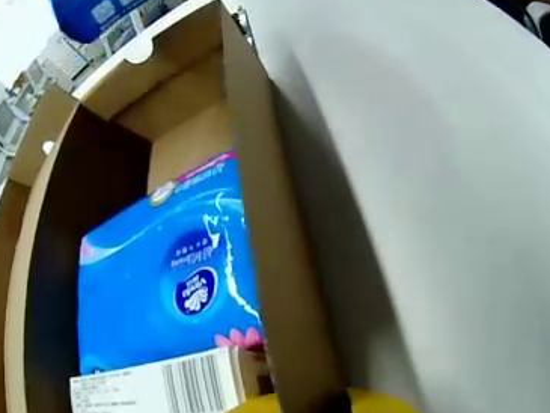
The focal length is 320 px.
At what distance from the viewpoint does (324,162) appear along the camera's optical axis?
20.3 centimetres

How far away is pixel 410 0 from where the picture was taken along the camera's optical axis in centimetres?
26.2

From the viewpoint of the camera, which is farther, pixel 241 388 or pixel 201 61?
pixel 201 61

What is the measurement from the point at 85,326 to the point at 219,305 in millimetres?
103

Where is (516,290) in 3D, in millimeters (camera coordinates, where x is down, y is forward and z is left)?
(37, 119, -118)

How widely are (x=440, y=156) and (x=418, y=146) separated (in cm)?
1.5

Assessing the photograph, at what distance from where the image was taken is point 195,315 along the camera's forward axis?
120 mm

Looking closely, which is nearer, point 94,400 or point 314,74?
point 94,400

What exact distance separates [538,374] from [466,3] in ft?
1.074

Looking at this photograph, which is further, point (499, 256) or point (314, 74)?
point (314, 74)

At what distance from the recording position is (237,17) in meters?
0.378

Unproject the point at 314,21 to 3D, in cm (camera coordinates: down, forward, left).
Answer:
(-20.0, 29.9, -3.5)

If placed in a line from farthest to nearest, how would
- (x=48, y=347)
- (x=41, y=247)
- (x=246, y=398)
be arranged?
(x=41, y=247), (x=48, y=347), (x=246, y=398)

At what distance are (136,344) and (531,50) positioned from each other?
342 mm

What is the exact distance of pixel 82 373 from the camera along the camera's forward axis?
14.4cm

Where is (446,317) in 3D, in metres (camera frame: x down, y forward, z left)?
(0.052, 0.130, -0.082)

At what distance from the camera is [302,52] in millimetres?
277

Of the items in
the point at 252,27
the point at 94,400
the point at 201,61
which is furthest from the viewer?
the point at 252,27

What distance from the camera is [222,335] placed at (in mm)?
113

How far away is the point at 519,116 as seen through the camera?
6.23 inches

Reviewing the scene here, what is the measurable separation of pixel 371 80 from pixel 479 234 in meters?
0.141

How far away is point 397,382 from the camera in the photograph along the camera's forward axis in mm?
126

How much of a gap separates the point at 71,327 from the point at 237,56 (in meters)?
0.189
